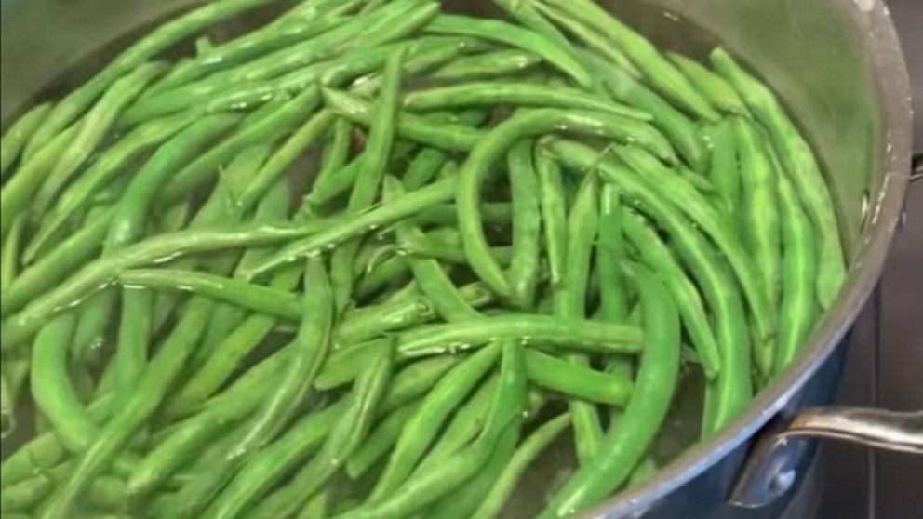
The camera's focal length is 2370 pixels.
Input: Jaw opening for the green bean seen at (705,276)?
Output: 0.5 inches
Input: How far is the green bean seen at (705,276) to the single green bean seen at (795,173)?
Output: 2.6 inches
Input: In this picture, how far from the camera is the single green bean seen at (795,173)?
Output: 36.2 inches
